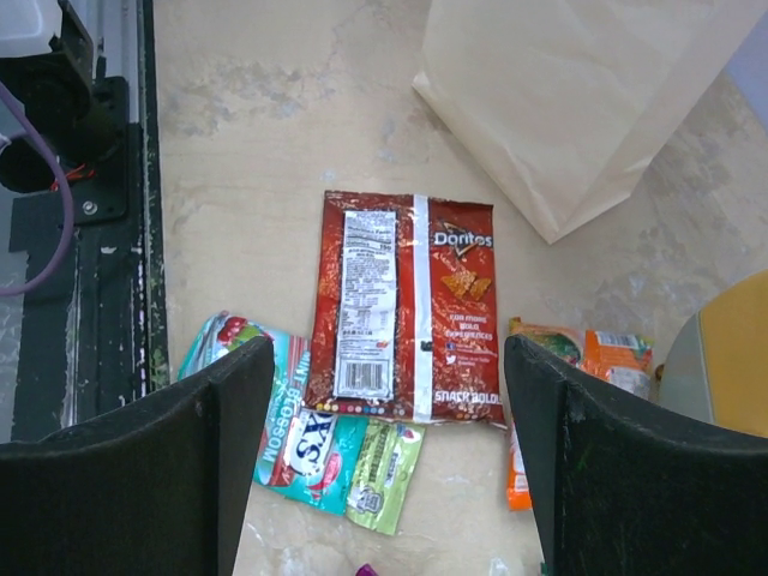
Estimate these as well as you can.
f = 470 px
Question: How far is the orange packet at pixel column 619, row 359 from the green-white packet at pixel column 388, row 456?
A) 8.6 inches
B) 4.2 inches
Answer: A)

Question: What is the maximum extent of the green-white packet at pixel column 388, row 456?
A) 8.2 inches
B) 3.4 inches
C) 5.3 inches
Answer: B)

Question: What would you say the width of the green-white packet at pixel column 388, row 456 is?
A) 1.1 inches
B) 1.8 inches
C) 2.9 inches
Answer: B)

